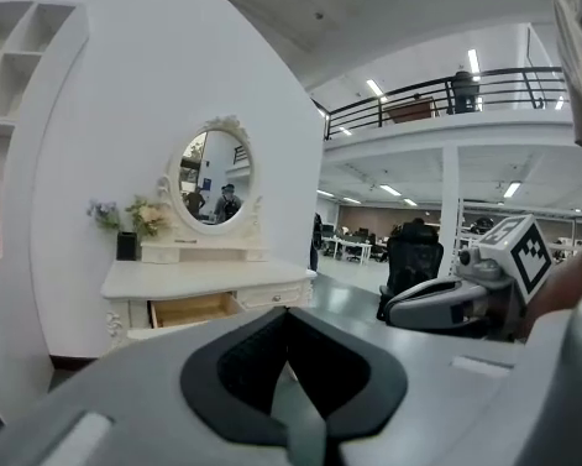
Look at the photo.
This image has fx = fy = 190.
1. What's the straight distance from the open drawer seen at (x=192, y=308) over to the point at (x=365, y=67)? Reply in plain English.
Straight-line distance, the open drawer seen at (x=192, y=308) to the point at (x=365, y=67): 615 cm.
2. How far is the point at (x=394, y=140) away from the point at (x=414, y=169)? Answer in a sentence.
The distance separating the point at (x=394, y=140) and the point at (x=414, y=169) is roughly 130 cm.
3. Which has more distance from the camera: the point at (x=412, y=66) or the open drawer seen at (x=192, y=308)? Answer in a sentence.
Comparing how far the open drawer seen at (x=192, y=308) and the point at (x=412, y=66) are from the camera, the farther is the point at (x=412, y=66).
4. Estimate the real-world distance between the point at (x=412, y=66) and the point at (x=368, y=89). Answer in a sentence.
As the crow flies, the point at (x=412, y=66) to the point at (x=368, y=89) is 149 cm.
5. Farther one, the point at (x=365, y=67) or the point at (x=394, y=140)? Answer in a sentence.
Of the point at (x=365, y=67) and the point at (x=394, y=140), the more distant from the viewpoint is the point at (x=365, y=67).
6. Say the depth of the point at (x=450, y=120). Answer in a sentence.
From the lens, the point at (x=450, y=120) is about 211 cm away.
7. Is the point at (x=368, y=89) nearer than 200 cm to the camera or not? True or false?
false
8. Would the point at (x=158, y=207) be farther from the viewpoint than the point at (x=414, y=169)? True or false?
false
